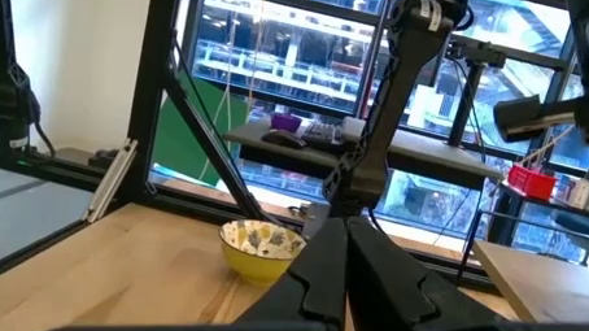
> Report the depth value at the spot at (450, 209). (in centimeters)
Depth: 325.7cm.
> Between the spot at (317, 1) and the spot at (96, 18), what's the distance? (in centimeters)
168.2cm or so.
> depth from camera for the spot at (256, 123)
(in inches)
Looks like 56.7in.
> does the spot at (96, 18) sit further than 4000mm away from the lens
No.
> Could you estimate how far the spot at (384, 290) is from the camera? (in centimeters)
It's 6.7cm away.
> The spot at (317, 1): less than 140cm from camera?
No.
